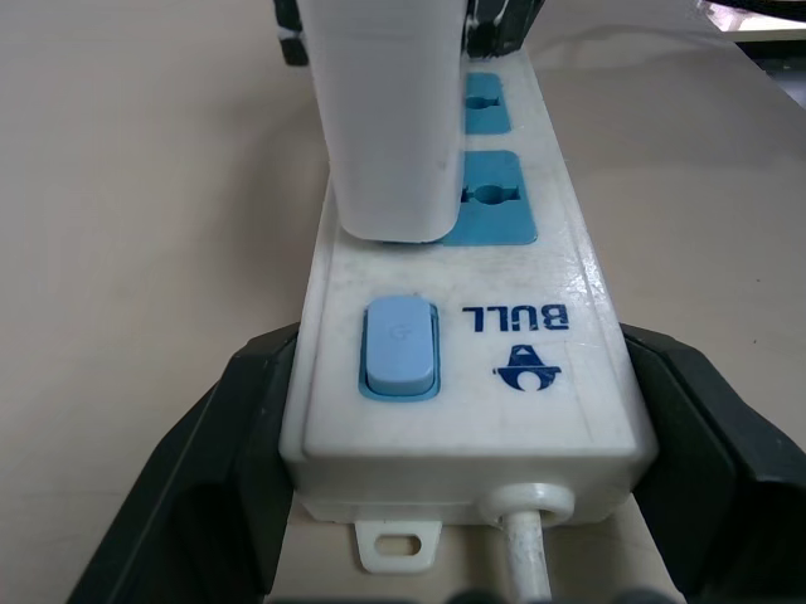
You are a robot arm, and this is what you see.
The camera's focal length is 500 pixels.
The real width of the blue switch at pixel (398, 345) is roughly 0.01 m.
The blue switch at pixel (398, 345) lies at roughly 0.08 m from the camera.
